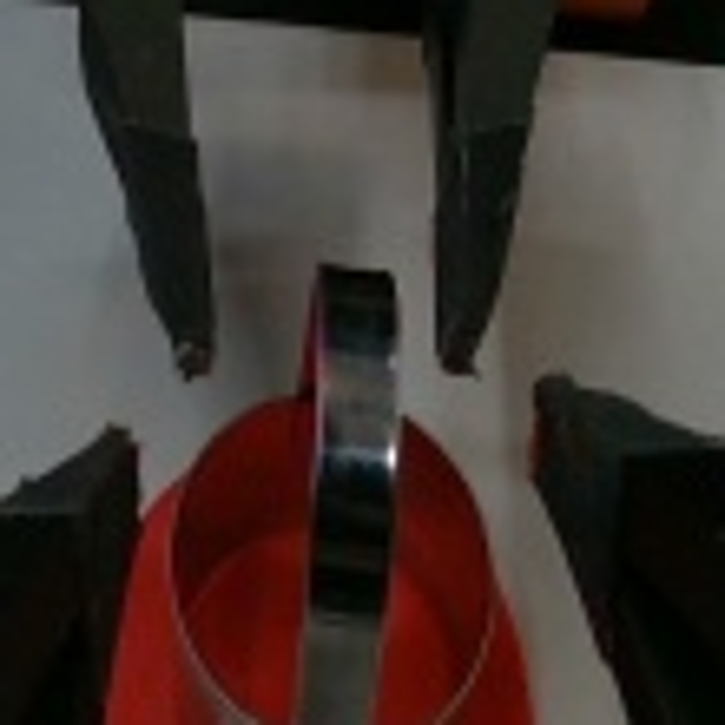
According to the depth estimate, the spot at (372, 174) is 29.8 cm from the camera.
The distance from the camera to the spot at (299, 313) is 26.8 cm.
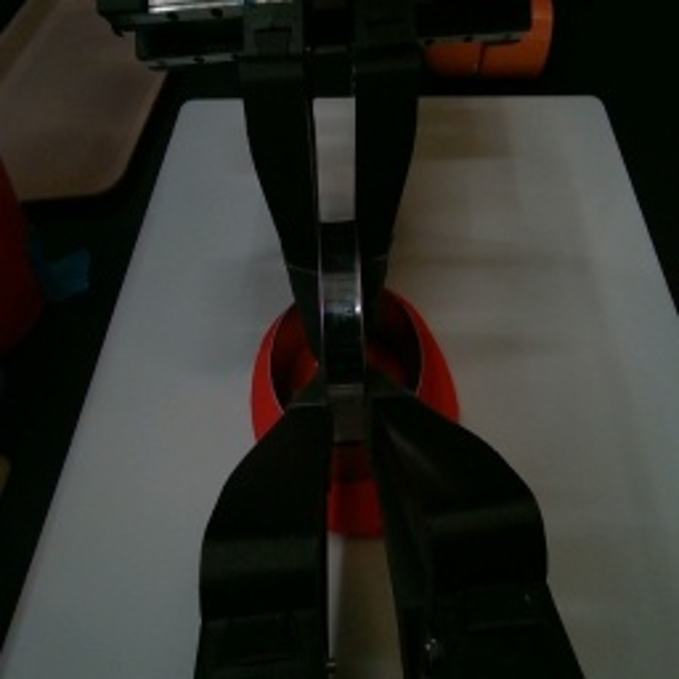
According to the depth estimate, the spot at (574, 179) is 21.0 cm from the camera.
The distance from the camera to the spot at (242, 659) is 6.5 cm.
